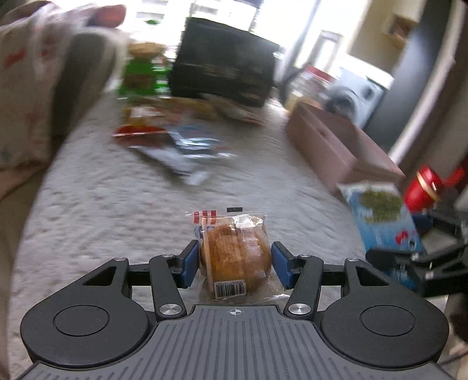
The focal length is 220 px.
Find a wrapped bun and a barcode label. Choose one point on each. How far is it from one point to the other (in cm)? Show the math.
Wrapped bun: pixel (237, 257), depth ~ 12.5 cm
Barcode label: pixel (230, 288), depth ~ 11.9 cm
Difference in the image plane ~ 1.8 cm
Depth difference = 12.5 - 11.9 = 0.6 cm
Straight-line distance = sqrt(difference in the image plane**2 + depth difference**2) = sqrt(1.8**2 + 0.6**2) = 1.9 cm
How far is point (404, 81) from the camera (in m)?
1.08
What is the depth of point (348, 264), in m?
0.09
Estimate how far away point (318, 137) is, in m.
0.34
